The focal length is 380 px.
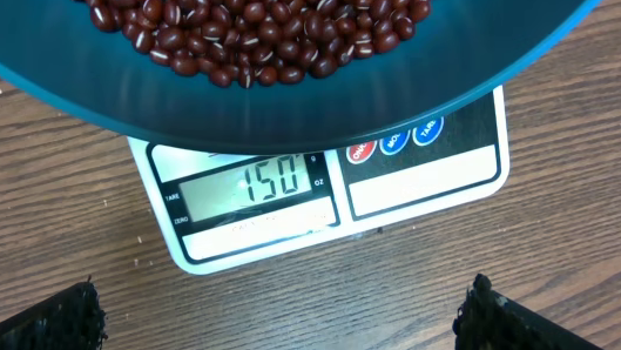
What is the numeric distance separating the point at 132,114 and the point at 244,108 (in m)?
0.035

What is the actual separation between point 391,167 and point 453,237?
0.183 feet

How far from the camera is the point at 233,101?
0.110 m

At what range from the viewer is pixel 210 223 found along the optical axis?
0.159m

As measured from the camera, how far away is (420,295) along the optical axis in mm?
193

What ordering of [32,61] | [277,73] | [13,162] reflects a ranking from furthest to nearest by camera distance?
[13,162]
[277,73]
[32,61]

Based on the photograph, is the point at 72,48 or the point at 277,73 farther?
the point at 277,73

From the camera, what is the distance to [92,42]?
0.327 feet

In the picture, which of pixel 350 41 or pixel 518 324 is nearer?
pixel 518 324

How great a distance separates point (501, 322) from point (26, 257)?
19.2 cm

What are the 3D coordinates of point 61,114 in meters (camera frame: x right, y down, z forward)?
(-0.110, -0.027, 0.161)

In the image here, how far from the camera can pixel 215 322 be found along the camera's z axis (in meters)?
0.182

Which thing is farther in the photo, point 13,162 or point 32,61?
point 13,162

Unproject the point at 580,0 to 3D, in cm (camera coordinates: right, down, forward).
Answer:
(5.0, -3.3, 7.3)

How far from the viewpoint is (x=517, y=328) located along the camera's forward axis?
80 millimetres

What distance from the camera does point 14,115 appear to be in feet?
0.521

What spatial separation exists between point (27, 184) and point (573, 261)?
26.6 cm

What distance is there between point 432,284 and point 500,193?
56 millimetres

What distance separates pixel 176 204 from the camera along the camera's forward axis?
6.10 inches

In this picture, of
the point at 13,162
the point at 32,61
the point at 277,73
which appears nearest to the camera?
the point at 32,61

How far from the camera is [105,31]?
4.26 inches

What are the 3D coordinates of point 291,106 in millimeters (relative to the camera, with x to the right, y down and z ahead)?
(-5, -19, 108)

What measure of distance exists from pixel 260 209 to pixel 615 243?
0.594ft
